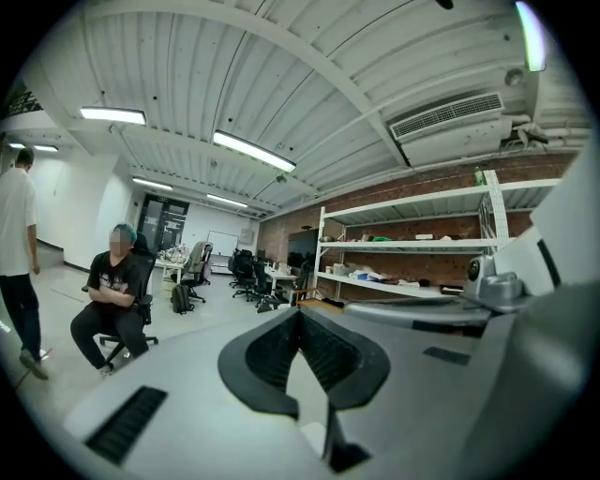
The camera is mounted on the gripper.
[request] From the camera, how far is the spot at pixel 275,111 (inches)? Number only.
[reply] 54.5
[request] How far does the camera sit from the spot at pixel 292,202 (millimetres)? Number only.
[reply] 4336
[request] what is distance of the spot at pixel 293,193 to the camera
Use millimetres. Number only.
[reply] 3766
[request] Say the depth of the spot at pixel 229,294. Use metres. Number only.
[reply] 3.253
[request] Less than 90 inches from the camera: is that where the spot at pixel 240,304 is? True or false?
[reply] false
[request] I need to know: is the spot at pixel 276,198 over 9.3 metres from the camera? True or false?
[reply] false
